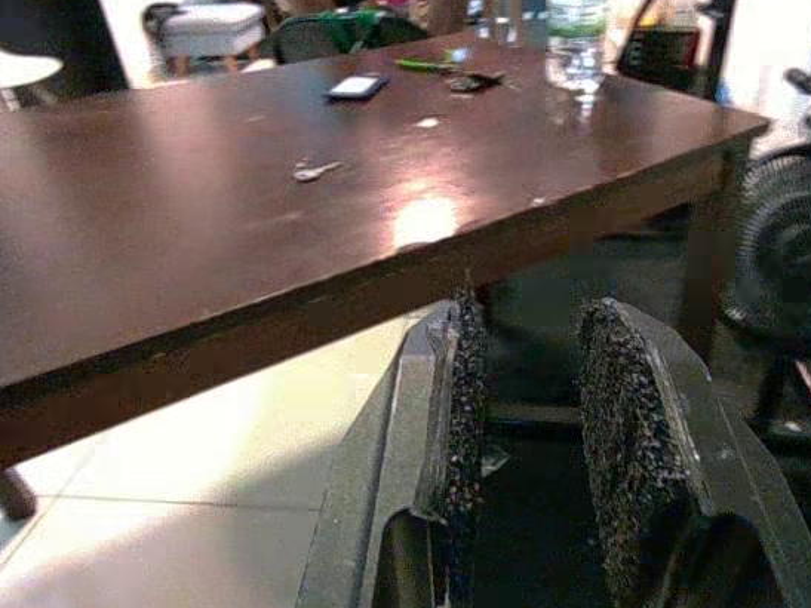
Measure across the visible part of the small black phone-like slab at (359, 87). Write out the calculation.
Actual span ≈ 7.7 cm
Edges: (329, 91), (383, 85)
Apparent span = sqrt((383 - 329)^2 + (91 - 85)^2) = 54 px
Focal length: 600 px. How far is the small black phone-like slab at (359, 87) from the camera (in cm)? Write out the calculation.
Distance = focal length * actual span / apparent span = 600 * 7.7 / 54 = 85.6 cm
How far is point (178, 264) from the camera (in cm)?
43.2
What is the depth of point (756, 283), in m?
0.843
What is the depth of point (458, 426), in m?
0.076
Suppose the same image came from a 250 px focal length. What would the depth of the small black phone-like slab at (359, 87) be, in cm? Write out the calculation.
Distance = focal length * actual span / apparent span = 250 * 7.7 / 54 = 35.6 cm
